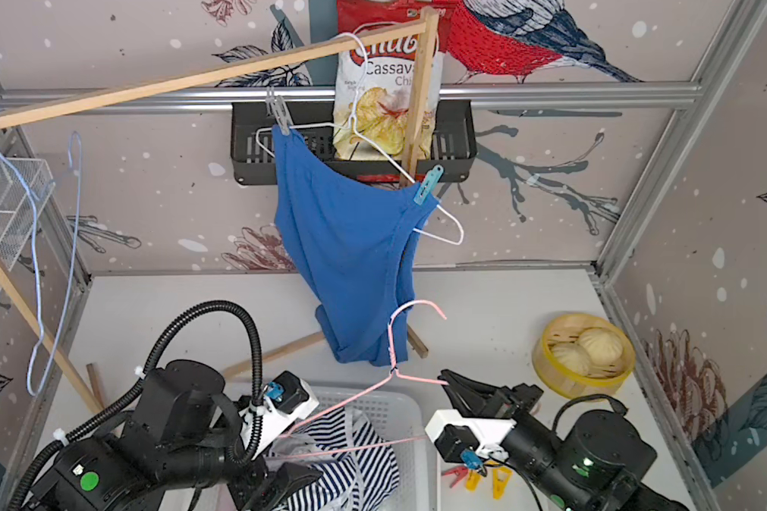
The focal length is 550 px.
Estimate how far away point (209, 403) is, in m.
0.498
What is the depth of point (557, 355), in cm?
101.5
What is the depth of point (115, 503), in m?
0.439
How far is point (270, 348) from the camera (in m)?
1.093
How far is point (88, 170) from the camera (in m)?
1.094
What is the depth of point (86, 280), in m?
1.260
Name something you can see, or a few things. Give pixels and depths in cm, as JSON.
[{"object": "grey clothespin", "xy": [285, 122], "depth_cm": 81.7}, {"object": "white wire hanger", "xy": [353, 120], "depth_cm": 91.5}, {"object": "teal clothespin", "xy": [429, 182], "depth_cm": 70.8}, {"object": "cassava chips bag", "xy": [375, 89], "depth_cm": 87.1}]
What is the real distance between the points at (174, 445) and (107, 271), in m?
0.878
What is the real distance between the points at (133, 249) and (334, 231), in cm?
57.1
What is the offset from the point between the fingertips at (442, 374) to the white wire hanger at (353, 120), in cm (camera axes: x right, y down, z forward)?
-9.1, -39.7, 24.8
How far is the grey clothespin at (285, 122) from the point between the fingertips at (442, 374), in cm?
43.6
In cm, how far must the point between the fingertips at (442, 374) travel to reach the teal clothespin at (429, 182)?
24.7
